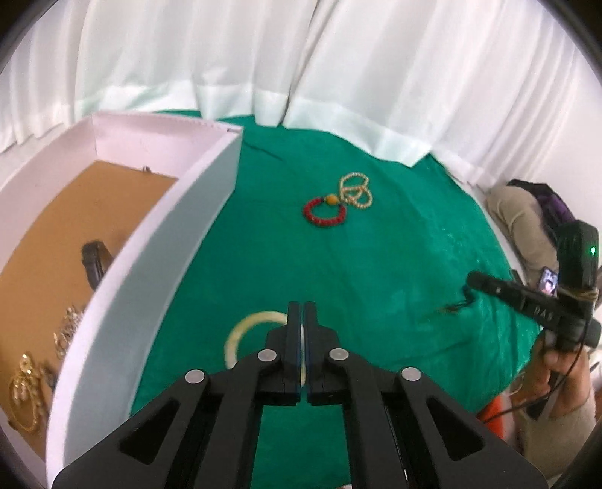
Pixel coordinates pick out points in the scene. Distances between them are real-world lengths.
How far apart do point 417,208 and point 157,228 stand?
0.441 metres

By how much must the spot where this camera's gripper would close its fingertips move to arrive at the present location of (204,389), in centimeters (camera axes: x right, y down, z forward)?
(-2.7, 0.7, -7.5)

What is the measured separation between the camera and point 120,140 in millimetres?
264

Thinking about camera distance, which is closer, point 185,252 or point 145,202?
point 185,252

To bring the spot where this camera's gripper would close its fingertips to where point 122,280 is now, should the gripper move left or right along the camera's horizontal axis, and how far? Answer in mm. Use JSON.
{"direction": "left", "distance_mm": 104}

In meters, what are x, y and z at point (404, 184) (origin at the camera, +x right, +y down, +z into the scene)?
(0.259, -0.159, 0.503)

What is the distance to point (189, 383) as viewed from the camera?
56mm

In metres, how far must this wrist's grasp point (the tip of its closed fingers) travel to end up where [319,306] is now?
0.123

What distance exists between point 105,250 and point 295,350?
188 millimetres

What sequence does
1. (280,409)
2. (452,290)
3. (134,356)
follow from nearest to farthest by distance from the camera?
(134,356) → (280,409) → (452,290)

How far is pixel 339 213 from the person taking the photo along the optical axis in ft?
1.177

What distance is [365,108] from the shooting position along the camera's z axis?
49.7cm

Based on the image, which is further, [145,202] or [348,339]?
[145,202]

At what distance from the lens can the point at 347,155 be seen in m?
0.496

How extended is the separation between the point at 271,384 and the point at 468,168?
3.413 feet

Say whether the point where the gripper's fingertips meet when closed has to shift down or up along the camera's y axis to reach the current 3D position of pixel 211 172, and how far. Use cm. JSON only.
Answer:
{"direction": "up", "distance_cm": 11.3}

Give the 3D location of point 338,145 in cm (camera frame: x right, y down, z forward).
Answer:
(10.1, -25.7, 51.8)

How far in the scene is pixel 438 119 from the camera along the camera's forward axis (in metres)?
0.494

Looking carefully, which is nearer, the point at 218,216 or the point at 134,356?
the point at 134,356

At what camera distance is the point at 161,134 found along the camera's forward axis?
25.9 cm

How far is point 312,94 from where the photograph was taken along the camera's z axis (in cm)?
46.7

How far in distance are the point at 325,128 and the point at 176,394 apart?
0.634 meters

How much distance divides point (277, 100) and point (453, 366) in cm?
61.5

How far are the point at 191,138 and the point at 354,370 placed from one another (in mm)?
320

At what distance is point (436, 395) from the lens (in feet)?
0.157

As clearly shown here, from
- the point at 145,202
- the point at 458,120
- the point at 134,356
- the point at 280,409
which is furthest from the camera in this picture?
the point at 458,120

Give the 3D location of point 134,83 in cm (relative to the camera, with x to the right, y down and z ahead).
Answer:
(-41.6, -42.6, 35.9)
